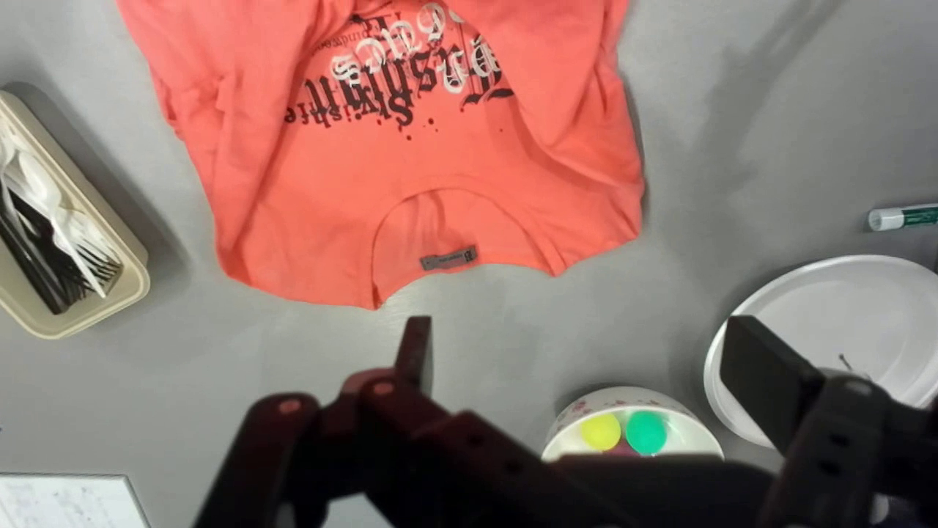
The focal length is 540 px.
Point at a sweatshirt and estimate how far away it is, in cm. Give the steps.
Pixel: (455, 158)
Endpoints: (189, 155), (639, 155)
Span in pixels = 639 - 189 = 450 px
True span ≈ 37.5 cm
Distance = focal length · true span / span in pixels = 540 · 37.5 / 450 = 45.0 cm
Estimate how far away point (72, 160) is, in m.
0.49
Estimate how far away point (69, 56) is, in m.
0.45
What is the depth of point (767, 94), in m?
0.43
